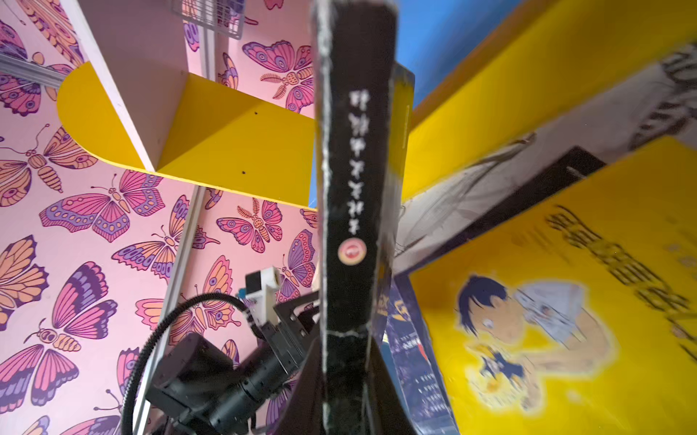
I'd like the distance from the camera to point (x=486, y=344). 0.202 metres
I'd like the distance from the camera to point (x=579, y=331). 0.165 metres
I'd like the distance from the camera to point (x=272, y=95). 0.683 metres
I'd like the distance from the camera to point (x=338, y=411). 0.062 metres
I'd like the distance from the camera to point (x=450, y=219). 0.341 metres
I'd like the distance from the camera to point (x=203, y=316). 0.691 metres
